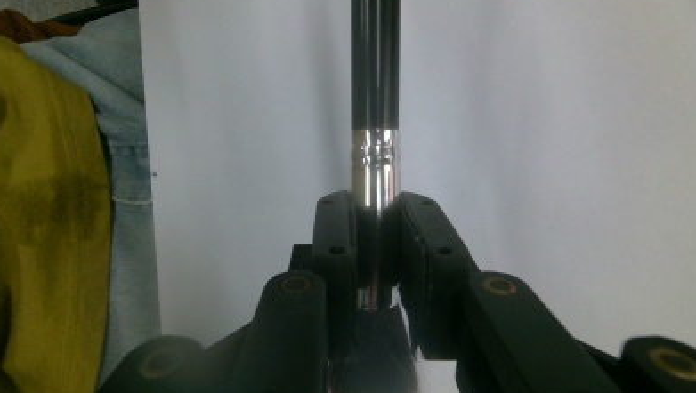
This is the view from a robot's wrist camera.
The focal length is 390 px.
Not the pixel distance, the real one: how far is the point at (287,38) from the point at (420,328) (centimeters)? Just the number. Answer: 15.7
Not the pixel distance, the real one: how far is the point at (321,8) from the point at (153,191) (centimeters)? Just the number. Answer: 12.0
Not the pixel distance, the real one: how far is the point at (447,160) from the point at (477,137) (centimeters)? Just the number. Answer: 1.7
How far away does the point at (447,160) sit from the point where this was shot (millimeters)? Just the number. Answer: 174
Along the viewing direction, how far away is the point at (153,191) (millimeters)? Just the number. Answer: 184
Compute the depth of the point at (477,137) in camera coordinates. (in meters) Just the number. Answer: 0.174
